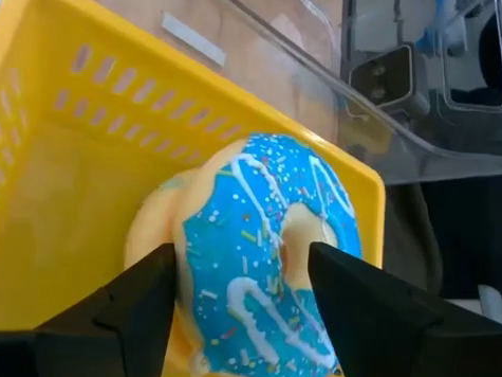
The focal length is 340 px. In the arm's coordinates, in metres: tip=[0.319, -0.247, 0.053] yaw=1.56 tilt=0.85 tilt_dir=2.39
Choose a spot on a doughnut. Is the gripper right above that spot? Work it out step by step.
Doughnut: at (264, 204)
Going straight down, the gripper lands at: (241, 253)
Error right in the image ≈ -0.004 m
Error up in the image ≈ 0.013 m
Image right, in the arm's axes = (cos(yaw), sin(yaw)) = (cos(1.56), sin(1.56)) = (0.011, 1.000)
Image up, in the arm's axes = (-sin(yaw), cos(yaw)) = (-1.000, 0.011)
Move = error right · image right + error up · image up = -0.004 · (0.011, 1.000) + 0.013 · (-1.000, 0.011) = (-0.013, -0.004) m
Goal = tip + move = (0.319, -0.247) + (-0.013, -0.004) = (0.306, -0.251) m
Length of the move = √((-0.013)² + (-0.004)²) = 0.014 m
Lined up (within 0.02 m)? 0.014 < 0.02, so yes
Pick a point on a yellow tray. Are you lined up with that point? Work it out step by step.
Yellow tray: at (91, 112)
Going straight down, the gripper lands at: (241, 253)
Error right in the image ≈ -0.040 m
Error up in the image ≈ 0.053 m
Image right, in the arm's axes = (cos(yaw), sin(yaw)) = (cos(1.56), sin(1.56)) = (0.011, 1.000)
Image up, in the arm's axes = (-sin(yaw), cos(yaw)) = (-1.000, 0.011)
Move = error right · image right + error up · image up = -0.040 · (0.011, 1.000) + 0.053 · (-1.000, 0.011) = (-0.053, -0.039) m
Goal = tip + move = (0.319, -0.247) + (-0.053, -0.039) = (0.266, -0.286) m
Length of the move = √((-0.053)² + (-0.039)²) = 0.066 m
Lined up (within 0.02 m)? 0.066 ≥ 0.02, so no
